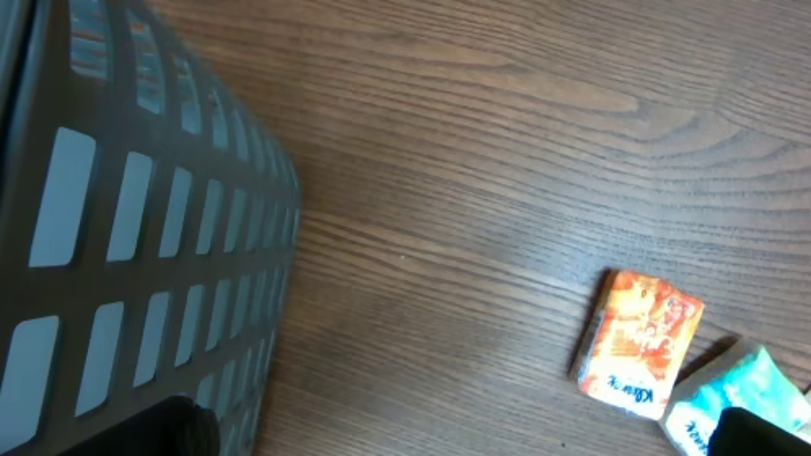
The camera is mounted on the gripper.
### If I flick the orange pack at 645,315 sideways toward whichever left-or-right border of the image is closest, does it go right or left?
right

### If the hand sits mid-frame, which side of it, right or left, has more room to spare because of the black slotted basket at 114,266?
right

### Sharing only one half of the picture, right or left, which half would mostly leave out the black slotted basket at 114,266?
right

